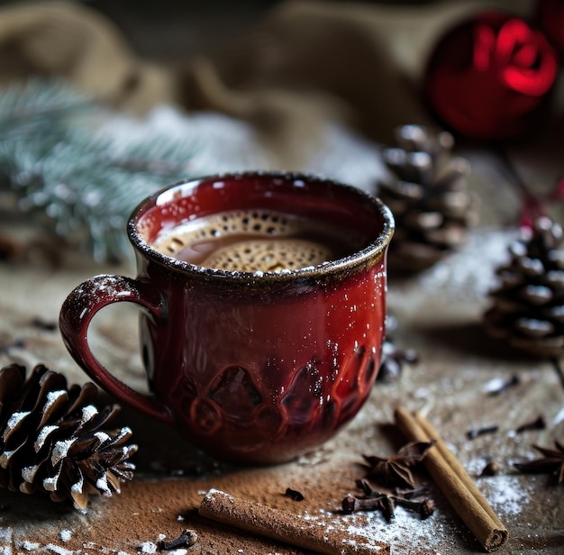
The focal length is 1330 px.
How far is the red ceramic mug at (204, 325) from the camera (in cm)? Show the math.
Opposite edges: (59, 316), (384, 316)
Physical size ≈ 11.4 cm
Apparent size = 384 - 59 = 325 px
Depth = focal length * physical size / apparent size = 1330 * 11.4 / 325 = 46.7 cm
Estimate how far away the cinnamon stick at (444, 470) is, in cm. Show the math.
Opposite edges: (400, 406), (498, 547)
Physical size ≈ 6.2 cm
Apparent size = sqrt((498 - 400)^2 + (547 - 406)^2) = 172 px
Depth = focal length * physical size / apparent size = 1330 * 6.2 / 172 = 47.9 cm
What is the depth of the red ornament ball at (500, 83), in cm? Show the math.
Opposite edges: (425, 75), (556, 75)
Physical size ≈ 7.2 cm
Apparent size = 556 - 425 = 131 px
Depth = focal length * physical size / apparent size = 1330 * 7.2 / 131 = 73.1 cm
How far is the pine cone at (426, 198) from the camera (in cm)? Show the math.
Opposite edges: (410, 124), (431, 266)
Physical size ≈ 7.0 cm
Apparent size = sqrt((431 - 410)^2 + (266 - 124)^2) = 144 px
Depth = focal length * physical size / apparent size = 1330 * 7.0 / 144 = 64.7 cm
